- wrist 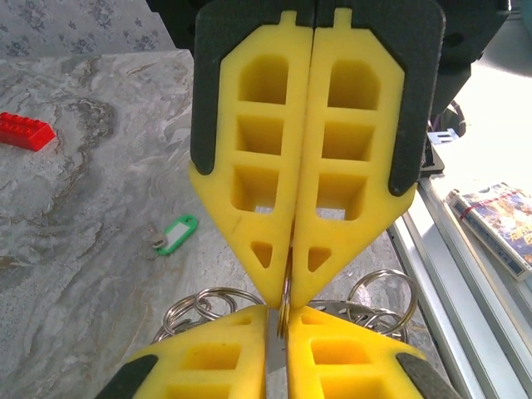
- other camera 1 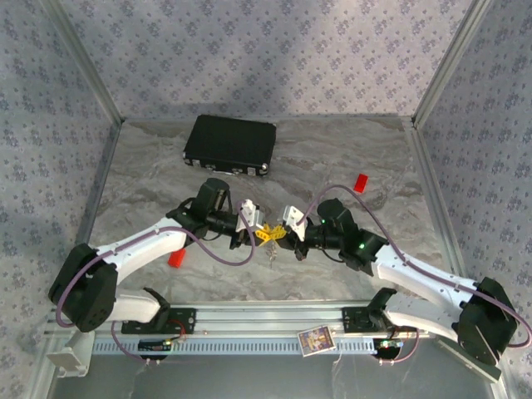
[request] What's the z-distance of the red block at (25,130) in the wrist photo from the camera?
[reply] ~36.5 cm
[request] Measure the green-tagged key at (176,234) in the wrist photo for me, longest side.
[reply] ~4.8 cm
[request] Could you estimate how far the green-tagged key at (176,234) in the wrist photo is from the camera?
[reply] ~30.1 cm
